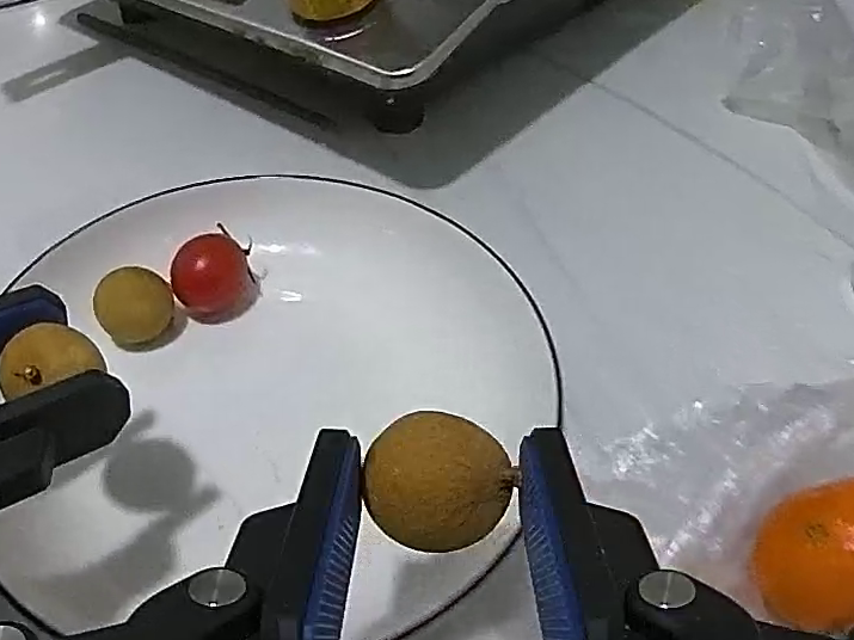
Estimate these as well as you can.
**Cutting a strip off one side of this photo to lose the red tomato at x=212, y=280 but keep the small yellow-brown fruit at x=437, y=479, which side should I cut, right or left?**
left

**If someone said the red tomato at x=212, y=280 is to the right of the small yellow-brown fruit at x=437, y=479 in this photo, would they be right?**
no

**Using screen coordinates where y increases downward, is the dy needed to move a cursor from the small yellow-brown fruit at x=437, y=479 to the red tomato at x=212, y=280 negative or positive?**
negative

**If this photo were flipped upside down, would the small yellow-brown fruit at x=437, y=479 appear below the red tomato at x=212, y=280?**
no

